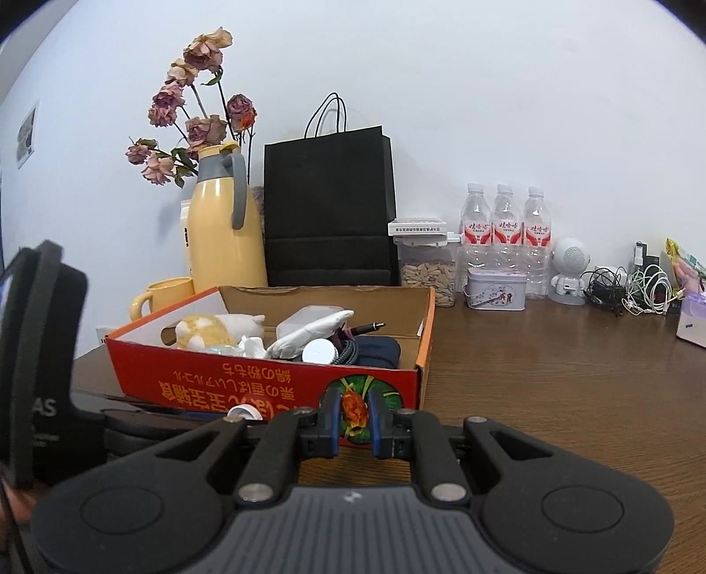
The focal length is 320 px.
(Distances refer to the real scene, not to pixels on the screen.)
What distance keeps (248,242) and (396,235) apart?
0.811 ft

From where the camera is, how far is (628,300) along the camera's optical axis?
0.49 m

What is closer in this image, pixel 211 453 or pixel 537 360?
pixel 211 453

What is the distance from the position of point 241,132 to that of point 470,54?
508 millimetres

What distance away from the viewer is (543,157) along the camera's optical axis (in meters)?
0.54

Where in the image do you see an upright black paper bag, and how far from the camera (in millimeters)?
(328, 212), 588 millimeters

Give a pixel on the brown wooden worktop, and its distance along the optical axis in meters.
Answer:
(552, 376), 0.307 meters

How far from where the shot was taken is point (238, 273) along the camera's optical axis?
1.724ft

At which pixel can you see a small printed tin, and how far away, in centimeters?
(497, 289), 52.2 centimeters

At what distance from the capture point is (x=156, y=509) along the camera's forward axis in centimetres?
4.4

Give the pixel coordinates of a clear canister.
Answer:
[427, 273]

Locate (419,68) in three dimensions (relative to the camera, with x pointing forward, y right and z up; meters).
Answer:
(0.539, 0.141, 0.533)

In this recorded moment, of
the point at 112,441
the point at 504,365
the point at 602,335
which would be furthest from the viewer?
the point at 602,335

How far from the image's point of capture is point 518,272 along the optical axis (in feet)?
1.72

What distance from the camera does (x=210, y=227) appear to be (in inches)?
19.40

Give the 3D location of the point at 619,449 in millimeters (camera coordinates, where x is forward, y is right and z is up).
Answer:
(182, 213, -104)

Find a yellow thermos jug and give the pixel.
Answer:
(223, 228)

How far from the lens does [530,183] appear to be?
0.56 metres

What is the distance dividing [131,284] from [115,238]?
0.591 feet

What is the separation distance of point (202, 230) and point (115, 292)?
782mm

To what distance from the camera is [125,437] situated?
0.366 ft

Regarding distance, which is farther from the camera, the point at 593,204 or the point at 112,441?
the point at 593,204

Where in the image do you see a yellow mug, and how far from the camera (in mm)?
(166, 293), 512 mm
